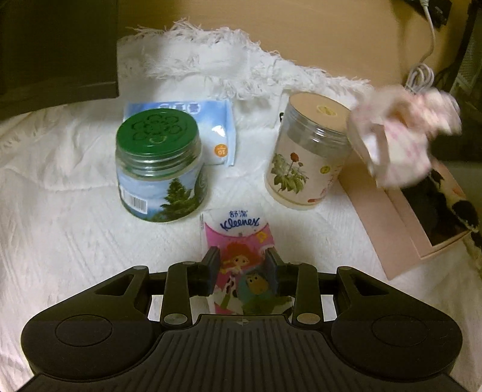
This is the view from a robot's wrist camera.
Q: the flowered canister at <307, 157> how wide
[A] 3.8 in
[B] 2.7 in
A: B
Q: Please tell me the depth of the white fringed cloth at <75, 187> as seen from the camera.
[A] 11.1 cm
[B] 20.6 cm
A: B
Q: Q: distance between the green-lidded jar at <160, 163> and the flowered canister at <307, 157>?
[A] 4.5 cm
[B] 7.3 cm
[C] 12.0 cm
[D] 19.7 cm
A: C
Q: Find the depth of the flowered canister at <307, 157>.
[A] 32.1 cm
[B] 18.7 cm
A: B
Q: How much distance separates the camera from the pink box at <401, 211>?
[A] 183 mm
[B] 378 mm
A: A
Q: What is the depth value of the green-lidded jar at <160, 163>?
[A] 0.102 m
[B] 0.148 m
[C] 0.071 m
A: B
